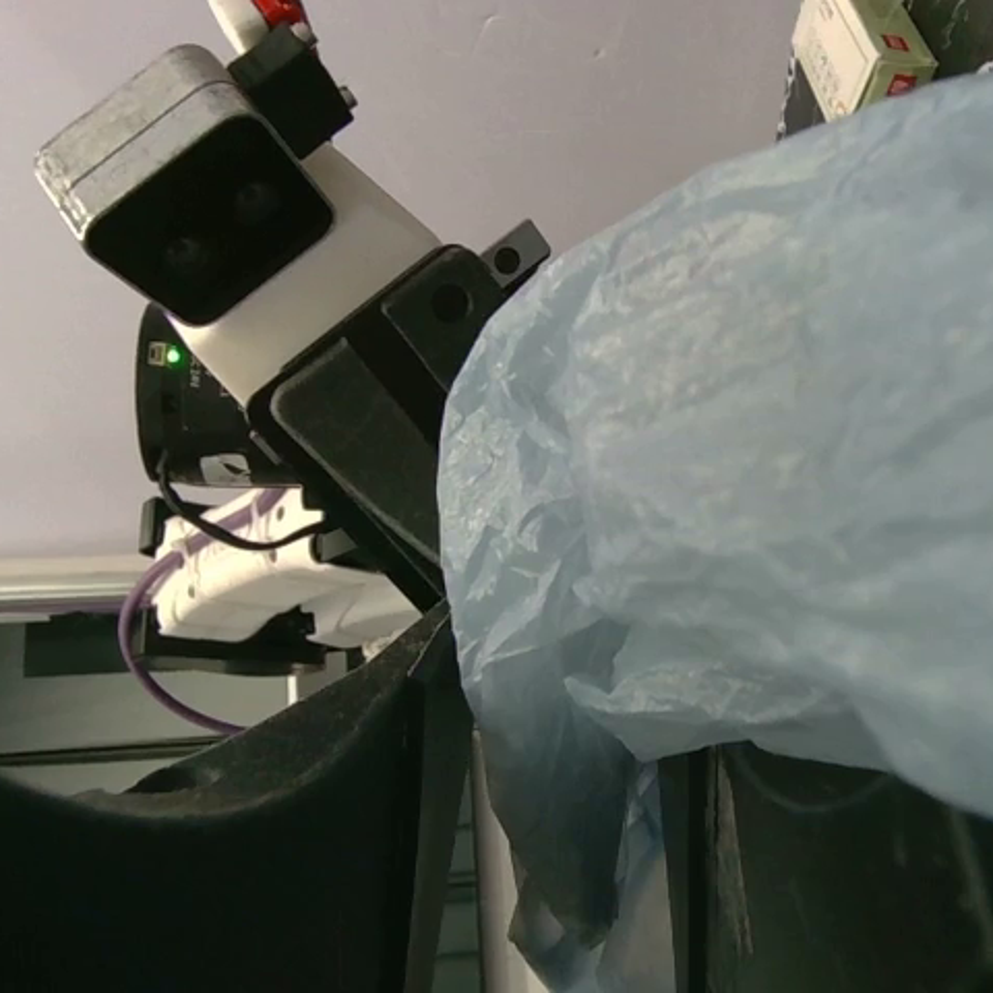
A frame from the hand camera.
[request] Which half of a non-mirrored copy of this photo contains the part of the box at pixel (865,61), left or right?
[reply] right
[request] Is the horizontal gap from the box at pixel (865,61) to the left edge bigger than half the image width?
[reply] yes
